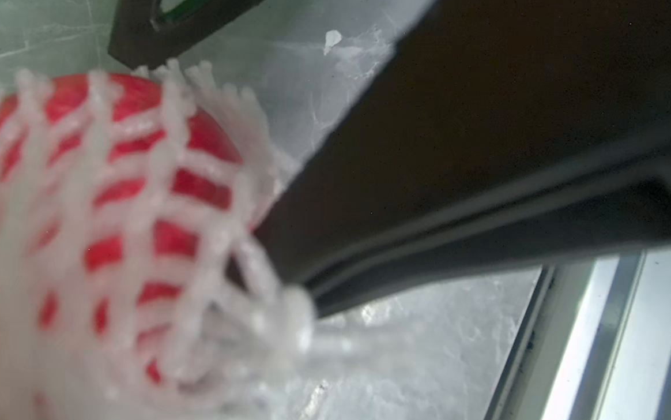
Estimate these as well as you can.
Report the depth value at pixel [462, 328]. Roughly is fine. Answer in a sentence.
Pixel [462, 328] sits about 7 inches away.
Is it pixel [617, 406] or pixel [64, 21] that's farther from the camera? Answer in a sentence.
Pixel [617, 406], it's more distant.
Give the 3D distance separating pixel [64, 21] and pixel [486, 367]. Roughly is fine. Tell me briefly.
roughly 8 inches
How distant is pixel [309, 60] from pixel [617, 406]? Roughly is fine. Tell me briefly.
Straight line: 7 inches.
